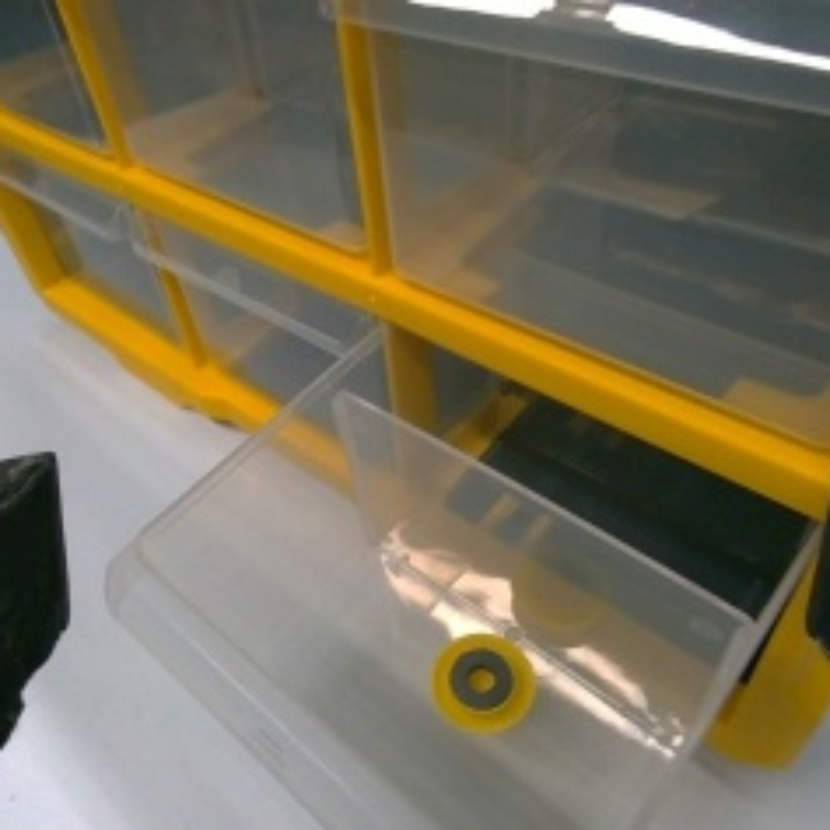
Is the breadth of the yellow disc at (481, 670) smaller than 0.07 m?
Yes
